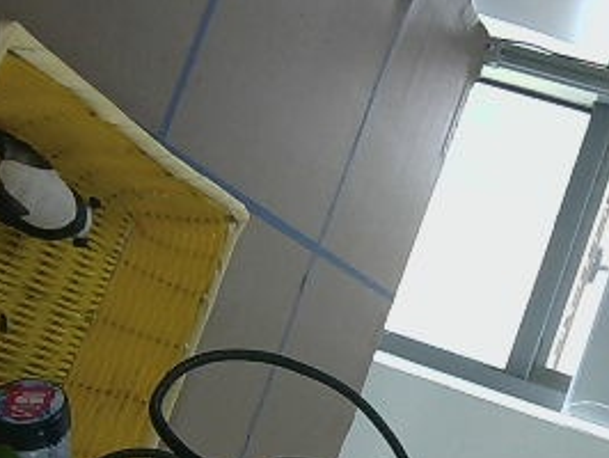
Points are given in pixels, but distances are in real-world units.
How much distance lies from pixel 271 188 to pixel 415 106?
391mm

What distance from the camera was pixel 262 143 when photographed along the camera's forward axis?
93.0cm

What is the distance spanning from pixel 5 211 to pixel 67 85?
89 millimetres

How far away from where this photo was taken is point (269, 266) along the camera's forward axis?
40.74 inches

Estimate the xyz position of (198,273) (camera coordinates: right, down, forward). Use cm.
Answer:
(-7.1, 3.1, 73.4)

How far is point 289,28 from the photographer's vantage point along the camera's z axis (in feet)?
3.001

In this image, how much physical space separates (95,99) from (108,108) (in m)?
0.013

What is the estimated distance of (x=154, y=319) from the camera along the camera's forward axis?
0.731 metres

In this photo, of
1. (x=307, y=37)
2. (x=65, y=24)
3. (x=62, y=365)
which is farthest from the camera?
(x=307, y=37)

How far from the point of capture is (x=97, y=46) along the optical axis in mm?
667

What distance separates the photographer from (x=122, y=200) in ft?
2.306

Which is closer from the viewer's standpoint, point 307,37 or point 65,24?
point 65,24

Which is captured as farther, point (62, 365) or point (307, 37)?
point (307, 37)

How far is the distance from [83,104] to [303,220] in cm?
54.1

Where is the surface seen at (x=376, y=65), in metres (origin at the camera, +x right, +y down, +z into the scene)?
(0.077, -0.173, 1.142)

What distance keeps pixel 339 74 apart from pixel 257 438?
0.396 metres

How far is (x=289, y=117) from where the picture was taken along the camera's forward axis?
97.2cm

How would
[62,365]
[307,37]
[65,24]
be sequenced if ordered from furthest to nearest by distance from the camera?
[307,37], [62,365], [65,24]

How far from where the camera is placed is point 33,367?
691 millimetres

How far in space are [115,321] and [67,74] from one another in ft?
0.794

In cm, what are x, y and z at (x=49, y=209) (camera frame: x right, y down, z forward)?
(-13.4, -0.9, 58.4)

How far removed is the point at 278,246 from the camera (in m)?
1.037
